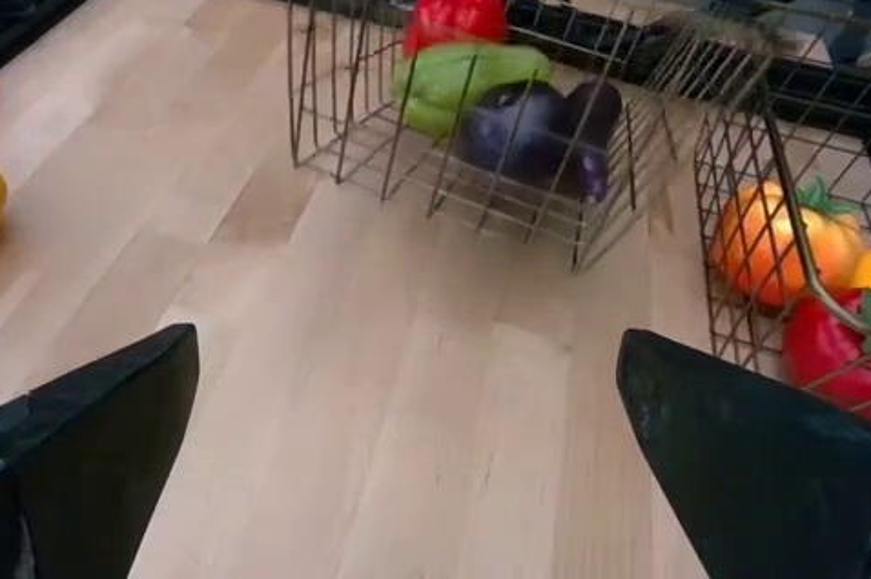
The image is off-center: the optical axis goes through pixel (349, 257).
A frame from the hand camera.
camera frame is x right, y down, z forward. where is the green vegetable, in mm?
(88, -111, 335)
